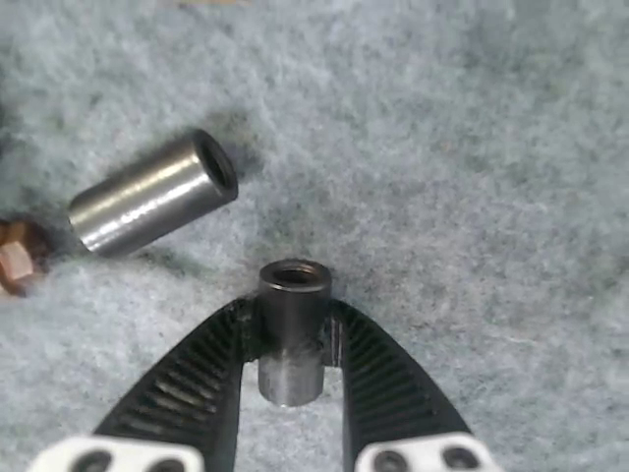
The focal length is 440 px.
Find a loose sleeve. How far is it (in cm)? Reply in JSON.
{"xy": [152, 206], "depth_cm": 9.6}
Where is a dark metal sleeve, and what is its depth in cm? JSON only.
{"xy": [293, 379], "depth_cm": 11.0}
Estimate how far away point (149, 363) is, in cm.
12.7
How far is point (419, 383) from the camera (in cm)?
9.1
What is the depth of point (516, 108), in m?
0.102
